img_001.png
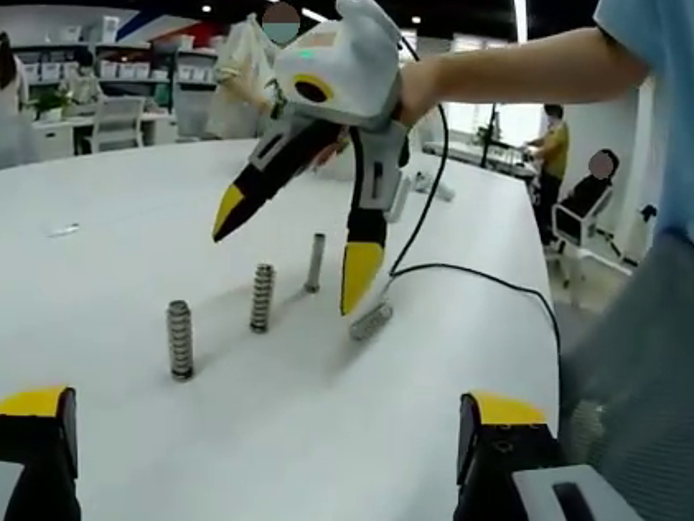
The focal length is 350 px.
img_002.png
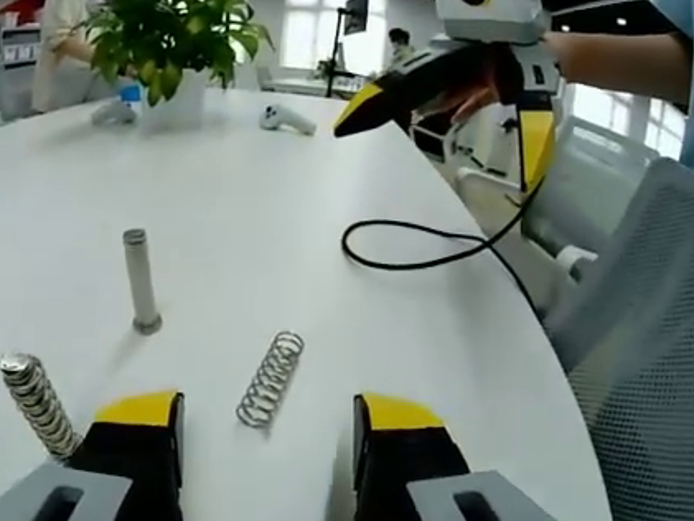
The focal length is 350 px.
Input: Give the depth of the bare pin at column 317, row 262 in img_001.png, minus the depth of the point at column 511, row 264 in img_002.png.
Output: -0.616 m.
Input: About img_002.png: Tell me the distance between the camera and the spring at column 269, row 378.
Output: 0.151 m.
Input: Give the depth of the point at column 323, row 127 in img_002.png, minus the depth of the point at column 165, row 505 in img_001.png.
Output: 0.679 m.
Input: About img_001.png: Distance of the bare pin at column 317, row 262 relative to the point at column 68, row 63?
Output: 5.674 m.
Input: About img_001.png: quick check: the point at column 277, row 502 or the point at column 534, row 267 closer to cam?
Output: The point at column 277, row 502.
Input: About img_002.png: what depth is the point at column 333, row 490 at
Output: 0.116 m.
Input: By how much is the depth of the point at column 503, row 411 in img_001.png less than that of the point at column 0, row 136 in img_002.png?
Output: 0.398 m.
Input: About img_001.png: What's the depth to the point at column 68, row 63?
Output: 3.250 m.
